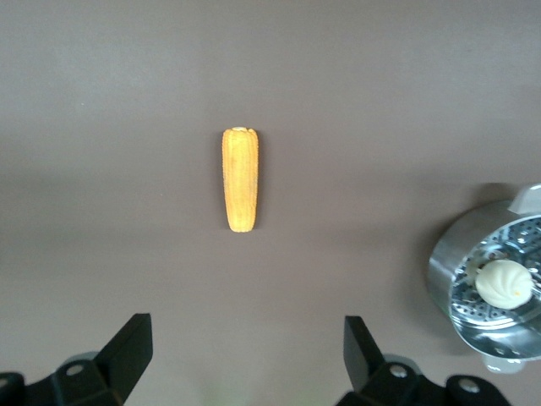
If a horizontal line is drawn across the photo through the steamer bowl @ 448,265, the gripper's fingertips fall below it.
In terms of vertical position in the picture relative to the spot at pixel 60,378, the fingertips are further up.
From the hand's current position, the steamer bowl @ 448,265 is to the right.
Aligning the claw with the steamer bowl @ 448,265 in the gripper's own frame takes 27.4 cm right and 6.7 cm down.
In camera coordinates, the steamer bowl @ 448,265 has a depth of 48.1 cm.
